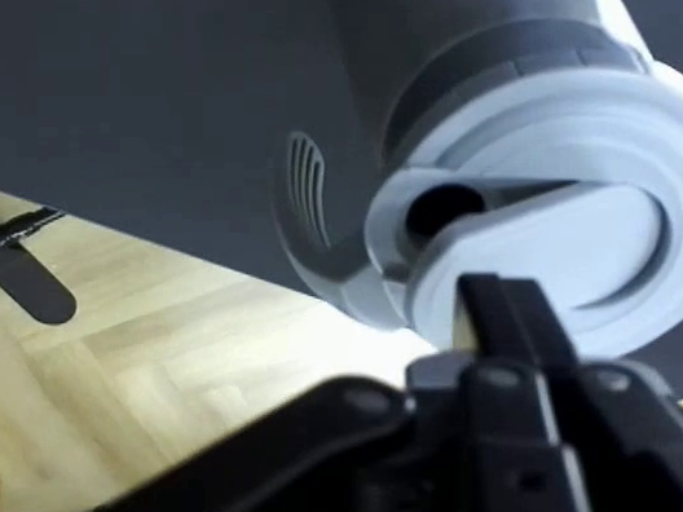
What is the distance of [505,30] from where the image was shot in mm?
230

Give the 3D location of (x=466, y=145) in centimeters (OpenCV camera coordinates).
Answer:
(2.7, -2.4, 20.7)

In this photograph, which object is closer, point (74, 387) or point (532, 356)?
point (532, 356)

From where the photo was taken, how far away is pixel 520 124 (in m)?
0.203

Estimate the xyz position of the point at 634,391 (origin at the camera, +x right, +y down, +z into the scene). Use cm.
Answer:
(3.9, 1.8, 12.7)

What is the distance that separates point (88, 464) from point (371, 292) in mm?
1523

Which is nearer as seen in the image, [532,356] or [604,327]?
[532,356]

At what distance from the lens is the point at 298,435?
0.371 ft

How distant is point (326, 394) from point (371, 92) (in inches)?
6.26

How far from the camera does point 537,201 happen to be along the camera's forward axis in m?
0.211

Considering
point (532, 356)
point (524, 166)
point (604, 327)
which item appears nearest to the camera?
point (532, 356)

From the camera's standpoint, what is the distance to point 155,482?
0.104 m

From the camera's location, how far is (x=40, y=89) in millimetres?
451

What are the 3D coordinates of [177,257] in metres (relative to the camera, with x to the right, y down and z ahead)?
(-0.246, 0.003, 1.422)

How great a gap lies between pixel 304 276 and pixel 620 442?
176mm

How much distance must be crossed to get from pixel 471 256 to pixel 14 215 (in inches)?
47.82

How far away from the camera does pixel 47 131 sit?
18.24 inches

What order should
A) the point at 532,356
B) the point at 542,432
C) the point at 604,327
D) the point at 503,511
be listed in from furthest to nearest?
1. the point at 604,327
2. the point at 532,356
3. the point at 542,432
4. the point at 503,511

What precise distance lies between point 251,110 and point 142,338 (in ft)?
3.592

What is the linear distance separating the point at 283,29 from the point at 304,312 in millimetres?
1078

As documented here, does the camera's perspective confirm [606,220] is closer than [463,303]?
No

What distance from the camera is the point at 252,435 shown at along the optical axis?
0.371 feet

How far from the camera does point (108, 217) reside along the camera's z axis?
49.7cm
